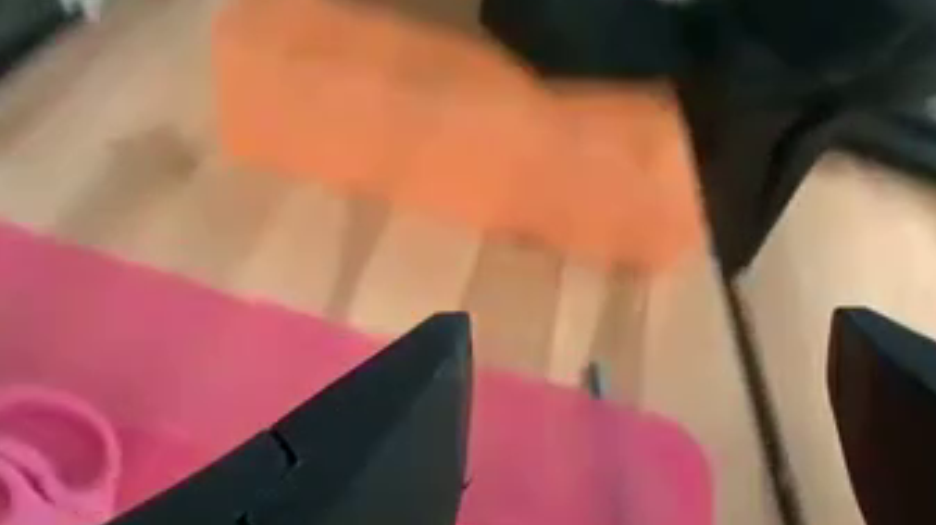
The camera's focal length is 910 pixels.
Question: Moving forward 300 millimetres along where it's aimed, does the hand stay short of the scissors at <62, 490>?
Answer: No

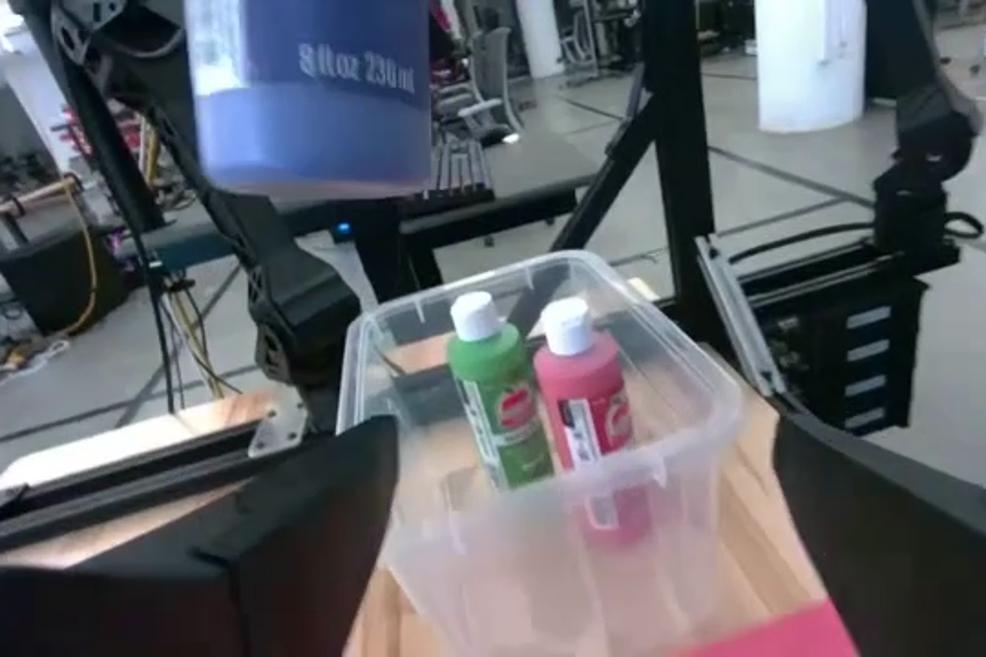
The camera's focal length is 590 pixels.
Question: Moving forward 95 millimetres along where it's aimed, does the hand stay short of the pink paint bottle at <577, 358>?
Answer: Yes

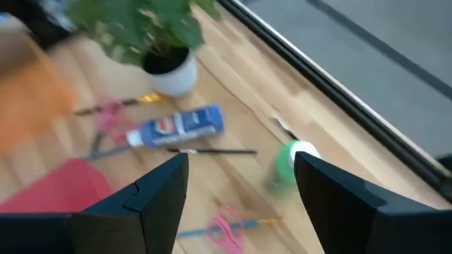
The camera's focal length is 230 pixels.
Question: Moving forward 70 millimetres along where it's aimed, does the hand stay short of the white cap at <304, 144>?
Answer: Yes

